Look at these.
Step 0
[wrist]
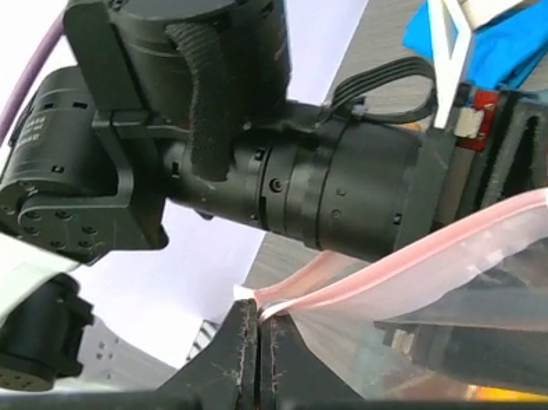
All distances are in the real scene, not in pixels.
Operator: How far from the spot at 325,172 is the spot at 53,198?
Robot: approximately 11.2 centimeters
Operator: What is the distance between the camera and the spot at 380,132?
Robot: approximately 20.3 centimeters
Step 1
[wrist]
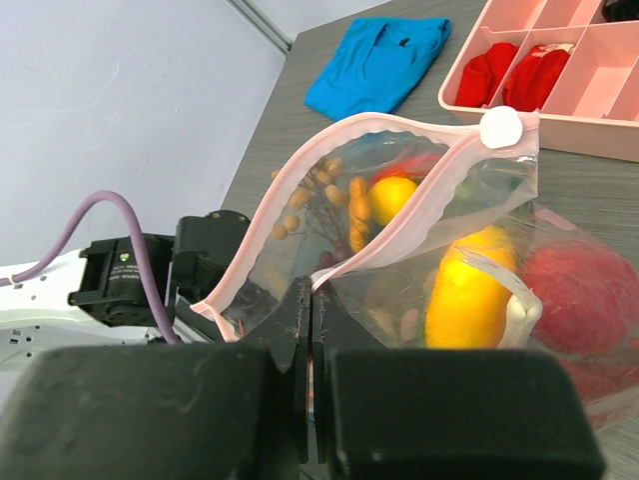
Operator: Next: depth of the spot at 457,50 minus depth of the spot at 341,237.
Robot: approximately 37.4 centimeters
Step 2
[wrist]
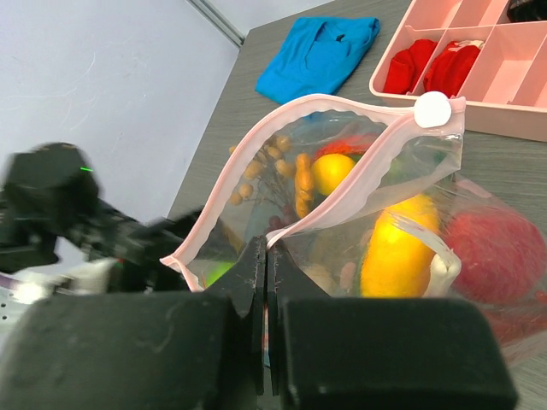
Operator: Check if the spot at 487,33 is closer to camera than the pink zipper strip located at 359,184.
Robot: no
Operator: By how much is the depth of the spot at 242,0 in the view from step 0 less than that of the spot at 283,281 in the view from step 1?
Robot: 6.1 centimeters
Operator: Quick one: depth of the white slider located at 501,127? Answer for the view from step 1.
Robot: approximately 15.0 centimeters
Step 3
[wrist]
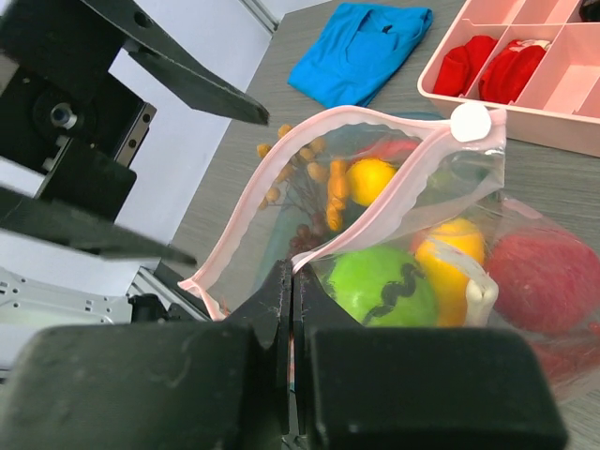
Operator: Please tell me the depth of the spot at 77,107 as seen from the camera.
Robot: approximately 21.2 centimeters
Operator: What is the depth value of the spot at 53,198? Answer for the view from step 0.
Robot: approximately 22.3 centimeters
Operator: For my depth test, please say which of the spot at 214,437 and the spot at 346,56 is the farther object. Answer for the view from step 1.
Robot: the spot at 346,56
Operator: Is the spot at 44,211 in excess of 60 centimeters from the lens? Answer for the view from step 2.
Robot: no
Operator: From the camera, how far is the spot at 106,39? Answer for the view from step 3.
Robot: approximately 19.9 centimeters
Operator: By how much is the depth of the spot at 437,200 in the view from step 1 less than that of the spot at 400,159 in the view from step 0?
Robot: 4.4 centimeters
